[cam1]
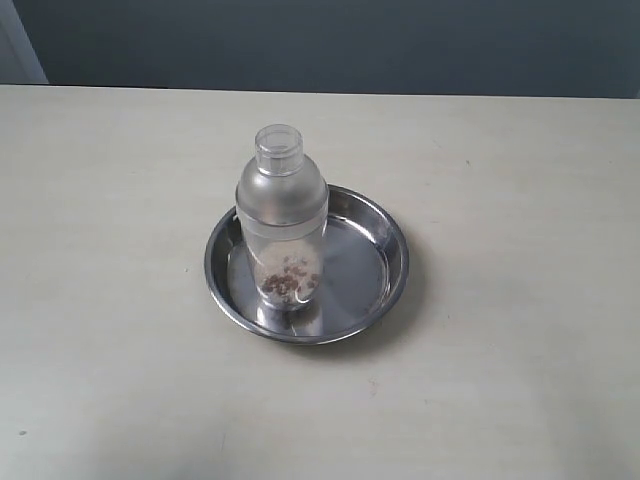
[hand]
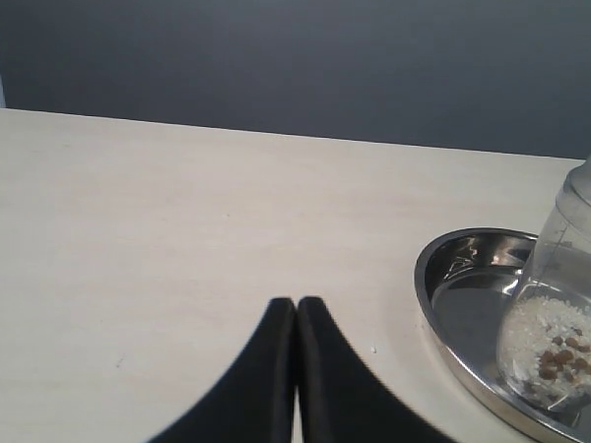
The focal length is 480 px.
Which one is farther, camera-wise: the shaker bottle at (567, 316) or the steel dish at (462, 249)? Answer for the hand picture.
The steel dish
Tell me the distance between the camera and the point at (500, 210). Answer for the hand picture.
Around 61.3 centimeters
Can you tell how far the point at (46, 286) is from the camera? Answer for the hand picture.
Around 38.3 centimeters
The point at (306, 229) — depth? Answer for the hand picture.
Around 50.8 centimeters
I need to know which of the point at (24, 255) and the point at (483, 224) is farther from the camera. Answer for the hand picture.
The point at (483, 224)
